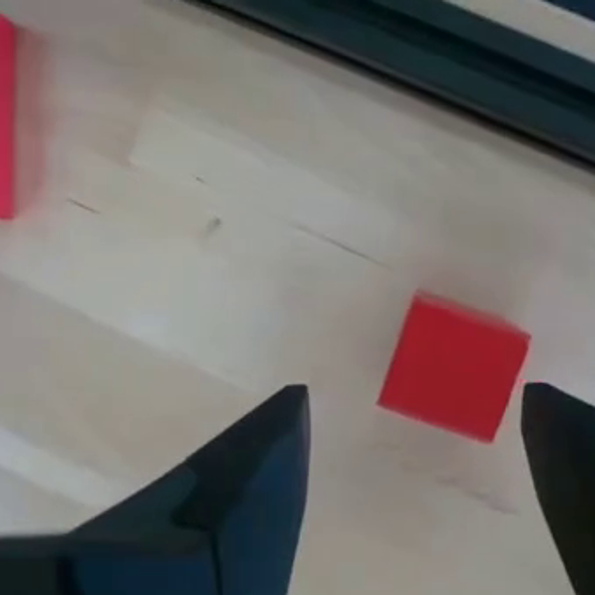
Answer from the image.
distance left right from fingers to the red block at pixel (460, 348)?
15 millimetres to the right
How far back from the lens is the red block at pixel (460, 348)?
Approximately 148 millimetres
